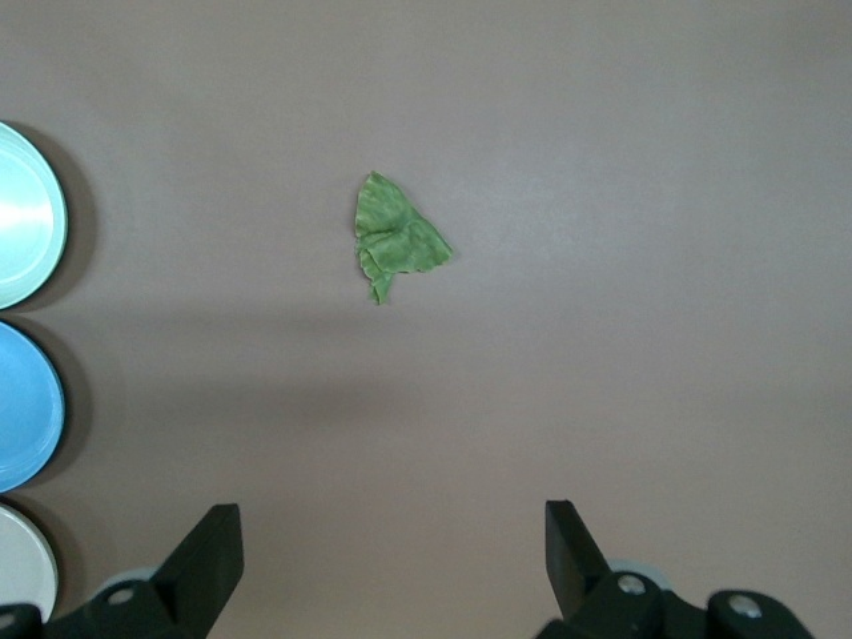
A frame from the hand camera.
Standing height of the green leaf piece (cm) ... 2.4
